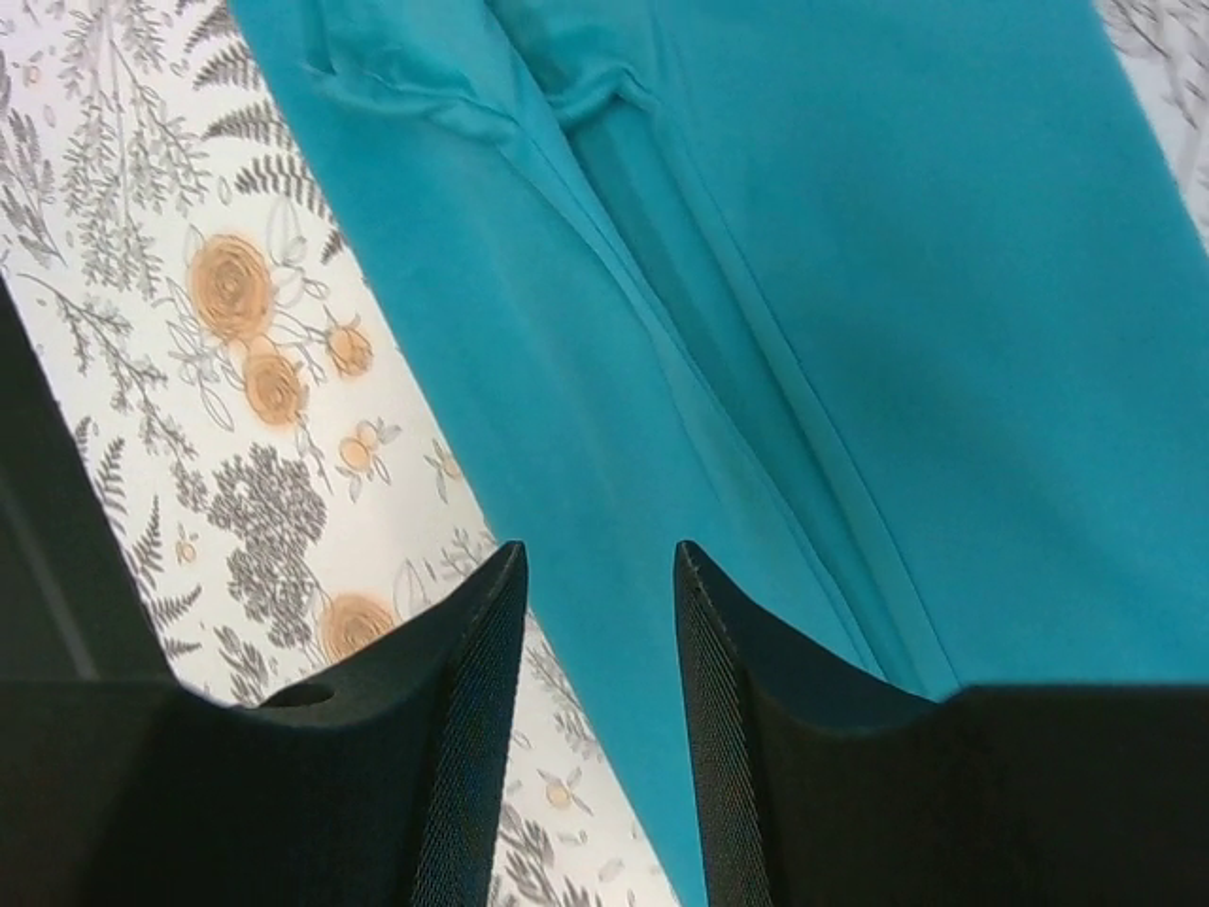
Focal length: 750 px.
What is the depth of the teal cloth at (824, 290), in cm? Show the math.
Real span ~ 21.2 cm
Edge pixels: (463, 461), (1152, 136)
Span in the image = sqrt((1152 - 463)**2 + (461 - 136)**2) = 762 px
Distance = focal length * real span / span in the image = 750 * 21.2 / 762 = 20.9 cm
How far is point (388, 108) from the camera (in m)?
0.210
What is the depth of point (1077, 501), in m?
0.198
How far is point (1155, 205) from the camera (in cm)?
18.0
